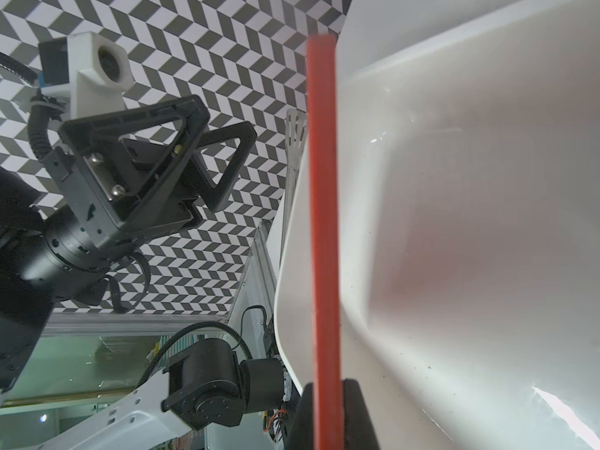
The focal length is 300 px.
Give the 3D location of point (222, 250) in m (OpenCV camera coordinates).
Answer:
(-0.179, 0.057, 0.692)

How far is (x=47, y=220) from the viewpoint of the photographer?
0.228 meters

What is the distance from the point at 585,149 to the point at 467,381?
143 mm

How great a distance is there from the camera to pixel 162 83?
0.462 m

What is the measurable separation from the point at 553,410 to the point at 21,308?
1.183 feet

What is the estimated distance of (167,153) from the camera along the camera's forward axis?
0.179 m

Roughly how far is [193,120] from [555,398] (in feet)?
0.813

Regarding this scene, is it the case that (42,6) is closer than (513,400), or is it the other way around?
(513,400)

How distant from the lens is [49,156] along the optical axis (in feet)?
0.590

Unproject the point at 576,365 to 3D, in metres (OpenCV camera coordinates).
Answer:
(0.137, 0.065, 0.144)

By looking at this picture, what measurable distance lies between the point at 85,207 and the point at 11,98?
15.18 inches

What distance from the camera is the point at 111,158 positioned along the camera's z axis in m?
0.179

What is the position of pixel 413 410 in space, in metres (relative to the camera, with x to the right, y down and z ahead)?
(0.087, 0.133, 0.224)

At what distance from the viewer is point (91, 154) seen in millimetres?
176

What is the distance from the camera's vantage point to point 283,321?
0.911ft

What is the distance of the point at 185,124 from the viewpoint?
0.603 ft

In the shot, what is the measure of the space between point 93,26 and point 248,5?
0.210 meters

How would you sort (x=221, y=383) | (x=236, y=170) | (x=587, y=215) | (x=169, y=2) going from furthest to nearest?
(x=169, y=2) > (x=221, y=383) > (x=236, y=170) > (x=587, y=215)

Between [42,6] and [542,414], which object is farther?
[42,6]

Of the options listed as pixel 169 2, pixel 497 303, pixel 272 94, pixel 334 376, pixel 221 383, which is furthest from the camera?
pixel 272 94

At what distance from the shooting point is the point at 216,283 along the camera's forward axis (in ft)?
2.431

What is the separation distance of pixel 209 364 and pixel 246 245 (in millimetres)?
374
